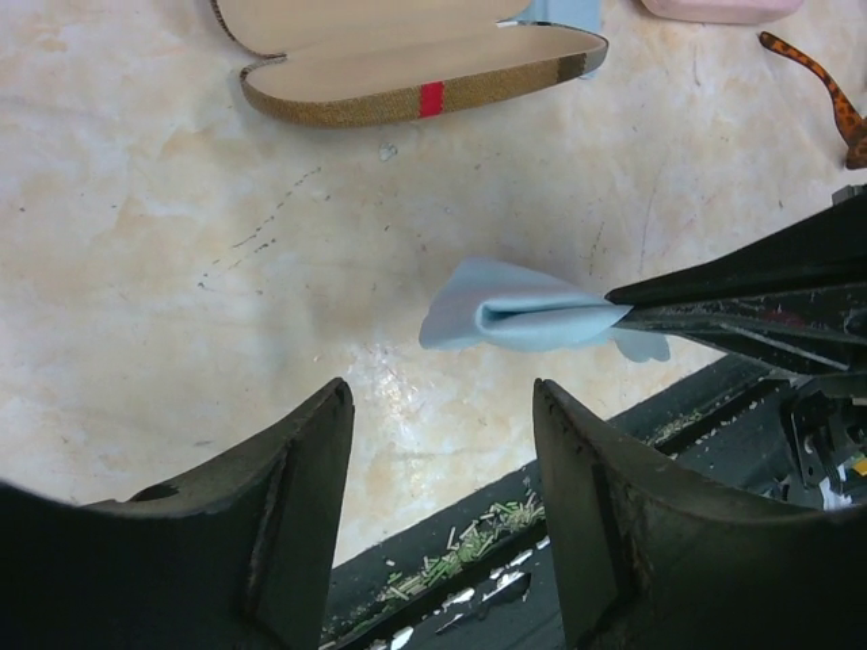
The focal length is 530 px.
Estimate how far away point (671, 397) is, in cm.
33.5
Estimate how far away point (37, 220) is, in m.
0.17
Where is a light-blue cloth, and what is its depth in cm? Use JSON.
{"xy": [497, 304], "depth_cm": 17.7}
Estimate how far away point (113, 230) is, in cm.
18.2
